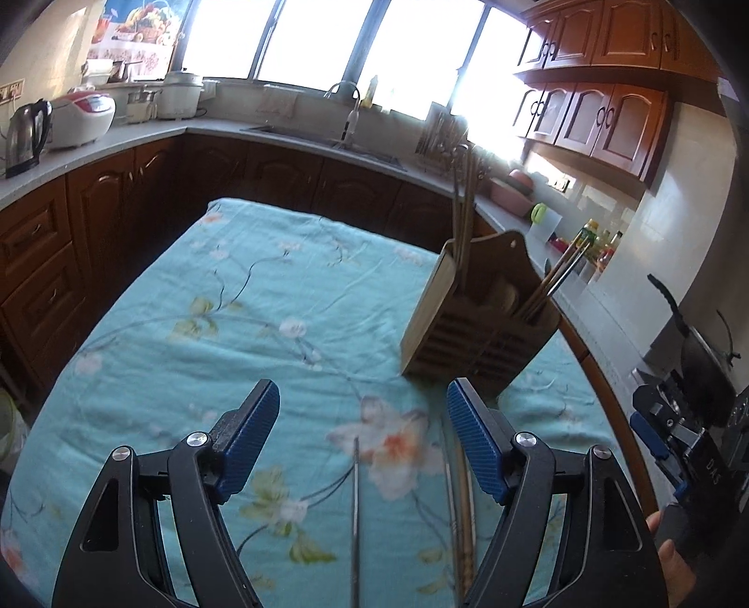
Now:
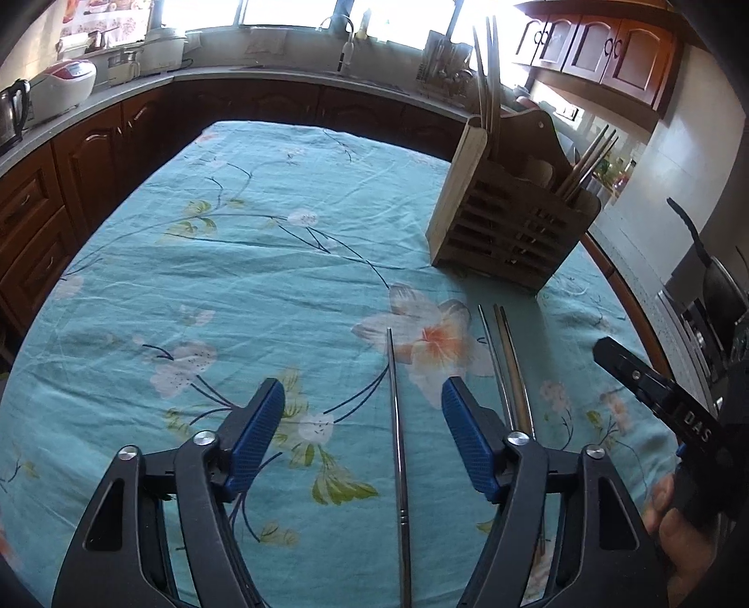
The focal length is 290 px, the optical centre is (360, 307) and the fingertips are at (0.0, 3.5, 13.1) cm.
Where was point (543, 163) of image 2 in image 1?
[508, 287]
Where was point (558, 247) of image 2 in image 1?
[518, 358]
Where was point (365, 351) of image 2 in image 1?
[336, 454]
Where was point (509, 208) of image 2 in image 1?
[471, 332]
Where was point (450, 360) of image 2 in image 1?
[405, 462]
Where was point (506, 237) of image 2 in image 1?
[469, 354]
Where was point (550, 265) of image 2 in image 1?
[510, 372]
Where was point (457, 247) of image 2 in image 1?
[423, 362]
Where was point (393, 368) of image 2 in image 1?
[356, 469]
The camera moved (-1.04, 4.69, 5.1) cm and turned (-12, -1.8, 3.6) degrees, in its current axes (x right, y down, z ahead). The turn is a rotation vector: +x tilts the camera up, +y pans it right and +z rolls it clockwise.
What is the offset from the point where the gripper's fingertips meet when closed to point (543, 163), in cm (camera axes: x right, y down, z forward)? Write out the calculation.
Match in image 1: (508, 287)
Lens distortion: too large to triangulate
Depth by eye ≈ 19.8 cm
Right of the camera ≈ 16.4 cm
Down from the camera ≈ -12.9 cm
From the fingertips = (right, down, depth) - fingertips = (16.4, -12.9, 19.8) - (0.0, 3.5, 13.1) = (16.4, -16.4, 6.7) cm
Between the fingers? no
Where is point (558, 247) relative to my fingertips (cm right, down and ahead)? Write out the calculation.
Match in image 1: (518, 358)
Lens distortion: too large to triangulate
Depth by eye ≈ 24.0 cm
Right of the camera ≈ 20.2 cm
Down from the camera ≈ -6.1 cm
From the fingertips = (right, down, depth) - fingertips = (20.2, -6.1, 24.0) - (0.0, 3.5, 13.1) = (20.2, -9.6, 10.9) cm
Between the fingers? no
